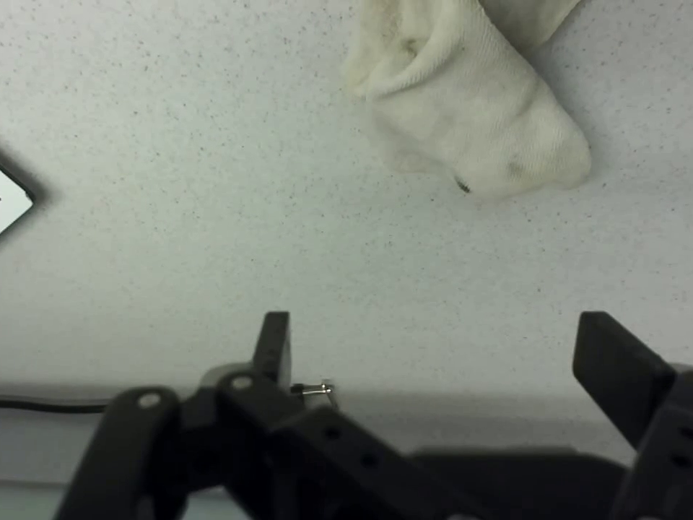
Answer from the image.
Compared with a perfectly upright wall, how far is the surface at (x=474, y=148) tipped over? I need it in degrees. 88 deg
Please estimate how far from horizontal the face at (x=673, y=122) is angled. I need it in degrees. 0 deg
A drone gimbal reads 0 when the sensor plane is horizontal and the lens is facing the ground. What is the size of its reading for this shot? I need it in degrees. 42 deg
